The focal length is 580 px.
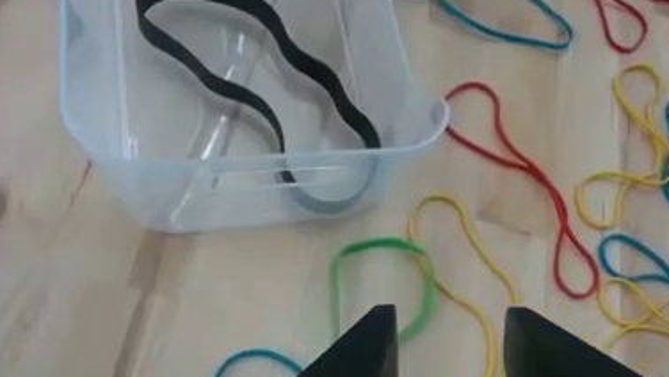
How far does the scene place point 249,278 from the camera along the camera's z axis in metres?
0.266

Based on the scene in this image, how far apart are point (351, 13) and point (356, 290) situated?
162 mm

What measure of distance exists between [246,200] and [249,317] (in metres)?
0.053

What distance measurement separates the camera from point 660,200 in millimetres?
329

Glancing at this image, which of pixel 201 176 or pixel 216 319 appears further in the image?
pixel 216 319

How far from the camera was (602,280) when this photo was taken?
0.979ft

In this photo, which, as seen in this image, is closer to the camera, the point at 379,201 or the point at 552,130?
the point at 379,201

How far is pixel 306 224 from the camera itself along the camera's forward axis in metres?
0.282

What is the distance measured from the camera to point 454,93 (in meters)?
0.335

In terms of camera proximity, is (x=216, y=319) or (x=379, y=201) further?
(x=379, y=201)

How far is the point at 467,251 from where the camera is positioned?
292 mm

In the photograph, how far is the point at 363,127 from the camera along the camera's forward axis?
0.298 meters

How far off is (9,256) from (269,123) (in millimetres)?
126

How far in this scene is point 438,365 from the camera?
263 mm

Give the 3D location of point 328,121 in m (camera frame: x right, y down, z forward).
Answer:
(-0.002, -0.034, 0.304)

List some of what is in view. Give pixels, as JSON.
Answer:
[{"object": "yellow rubber band", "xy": [490, 344]}, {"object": "green rubber band", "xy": [383, 283]}]

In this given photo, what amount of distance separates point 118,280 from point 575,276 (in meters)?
0.226

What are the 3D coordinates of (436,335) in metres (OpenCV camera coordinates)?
(0.049, 0.070, 0.269)
